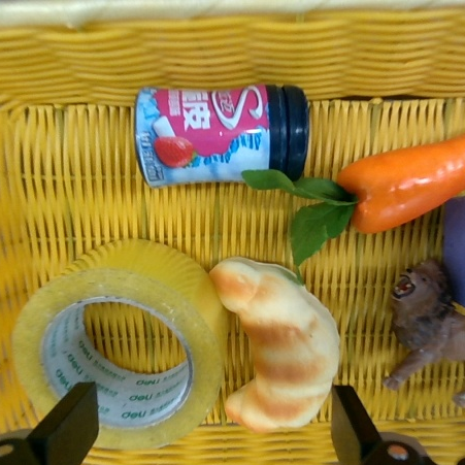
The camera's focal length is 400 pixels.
To slide the yellow basket at 28,180 to the horizontal centre of the photo, which way should it move, right or left?
Right.
Looking through the wrist camera, on which side of the gripper would you not find the tape: left or right?
Right.
To pass between the tape and the croissant without going around either, which side of the tape should the fingers skim past, left or right?
Right.
